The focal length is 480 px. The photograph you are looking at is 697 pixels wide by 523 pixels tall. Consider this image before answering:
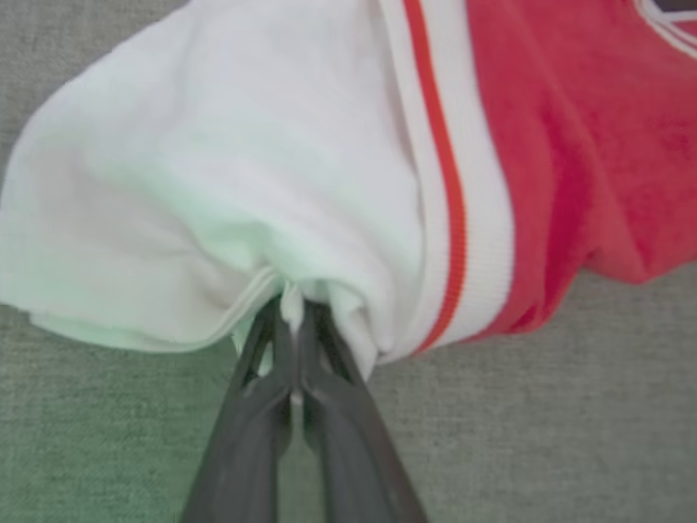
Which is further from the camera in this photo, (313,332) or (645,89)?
(645,89)

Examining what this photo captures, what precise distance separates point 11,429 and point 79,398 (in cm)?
1.5

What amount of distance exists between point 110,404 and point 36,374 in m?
0.017

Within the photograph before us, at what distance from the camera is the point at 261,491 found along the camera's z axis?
6.2 cm

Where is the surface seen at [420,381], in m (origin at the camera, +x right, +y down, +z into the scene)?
(0.016, 0.028, 0.115)

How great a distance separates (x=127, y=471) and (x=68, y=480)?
0.012 metres

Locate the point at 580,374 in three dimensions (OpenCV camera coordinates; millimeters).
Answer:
(56, 27, 124)

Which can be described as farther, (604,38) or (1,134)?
(604,38)

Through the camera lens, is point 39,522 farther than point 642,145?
No

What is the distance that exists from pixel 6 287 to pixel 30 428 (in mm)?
30

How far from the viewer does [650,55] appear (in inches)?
5.17

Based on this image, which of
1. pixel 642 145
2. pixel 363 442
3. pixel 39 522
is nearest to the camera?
pixel 363 442

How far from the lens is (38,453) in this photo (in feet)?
0.314

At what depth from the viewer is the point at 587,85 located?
121 millimetres

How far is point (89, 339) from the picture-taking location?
0.325ft

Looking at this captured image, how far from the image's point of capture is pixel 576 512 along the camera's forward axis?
121mm

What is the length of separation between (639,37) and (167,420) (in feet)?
0.508

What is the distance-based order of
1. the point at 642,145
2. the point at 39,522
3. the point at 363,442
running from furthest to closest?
the point at 642,145
the point at 39,522
the point at 363,442

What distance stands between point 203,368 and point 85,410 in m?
0.026

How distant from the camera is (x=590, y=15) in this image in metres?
0.131

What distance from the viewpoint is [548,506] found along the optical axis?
120mm

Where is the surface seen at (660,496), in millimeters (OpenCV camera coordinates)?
(76, 58, 126)

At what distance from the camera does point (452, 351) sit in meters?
0.118
